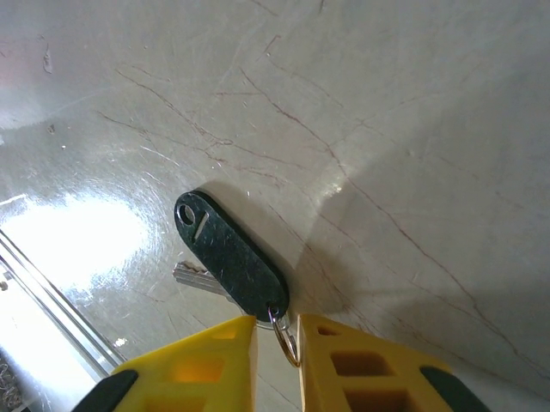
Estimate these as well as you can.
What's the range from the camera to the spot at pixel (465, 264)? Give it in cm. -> 6.6
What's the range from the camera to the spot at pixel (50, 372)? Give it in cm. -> 36.1
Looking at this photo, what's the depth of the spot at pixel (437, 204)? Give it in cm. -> 6.5
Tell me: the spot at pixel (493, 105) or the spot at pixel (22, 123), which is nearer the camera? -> spot at pixel (493, 105)
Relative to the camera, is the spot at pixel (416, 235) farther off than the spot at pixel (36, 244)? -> No
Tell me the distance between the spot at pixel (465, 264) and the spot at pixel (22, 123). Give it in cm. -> 19.2
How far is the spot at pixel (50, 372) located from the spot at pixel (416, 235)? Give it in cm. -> 43.3
